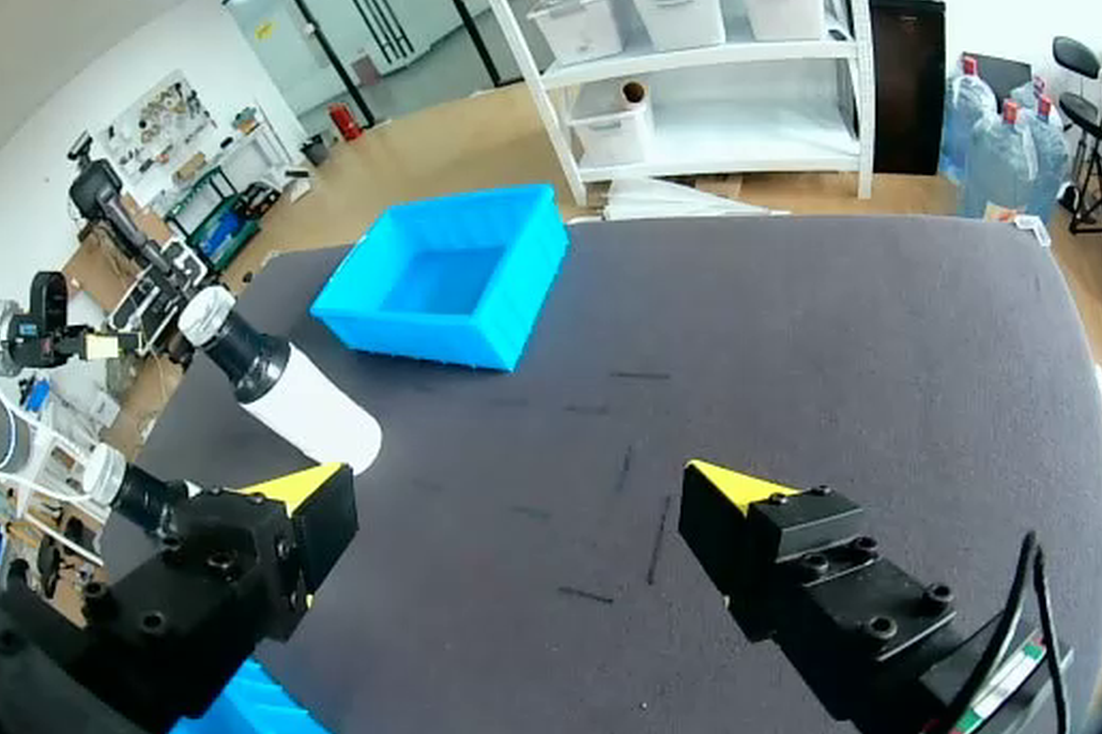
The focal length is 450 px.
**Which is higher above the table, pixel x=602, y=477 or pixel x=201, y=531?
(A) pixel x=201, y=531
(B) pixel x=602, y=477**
A

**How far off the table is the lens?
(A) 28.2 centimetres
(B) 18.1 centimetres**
A

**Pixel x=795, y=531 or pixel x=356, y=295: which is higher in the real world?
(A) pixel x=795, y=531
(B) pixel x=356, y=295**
A

